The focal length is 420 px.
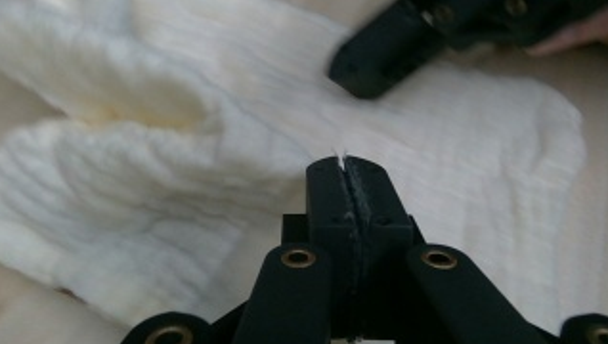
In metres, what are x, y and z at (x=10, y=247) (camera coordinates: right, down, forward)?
(-0.088, 0.023, 0.124)

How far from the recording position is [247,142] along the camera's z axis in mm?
113

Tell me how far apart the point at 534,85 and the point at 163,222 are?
171 mm

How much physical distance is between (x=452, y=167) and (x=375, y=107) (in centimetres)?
4.0

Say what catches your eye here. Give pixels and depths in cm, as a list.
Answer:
- cloth (188,157): 11.0 cm

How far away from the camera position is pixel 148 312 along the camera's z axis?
0.109 m

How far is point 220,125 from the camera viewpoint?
0.370ft

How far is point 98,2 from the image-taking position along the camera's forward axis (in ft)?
0.642

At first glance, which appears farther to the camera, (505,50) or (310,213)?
(505,50)

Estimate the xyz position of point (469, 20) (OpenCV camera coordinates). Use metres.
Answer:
(0.054, -0.050, 0.134)

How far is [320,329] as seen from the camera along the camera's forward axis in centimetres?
5.7

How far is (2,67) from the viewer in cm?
14.0

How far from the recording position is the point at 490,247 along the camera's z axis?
0.491 feet

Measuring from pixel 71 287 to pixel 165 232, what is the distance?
30mm

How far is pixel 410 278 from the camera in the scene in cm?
7.0

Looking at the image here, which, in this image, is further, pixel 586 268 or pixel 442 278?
pixel 586 268

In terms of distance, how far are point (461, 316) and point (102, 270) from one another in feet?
0.321

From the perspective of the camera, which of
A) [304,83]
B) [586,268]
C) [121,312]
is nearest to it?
[121,312]
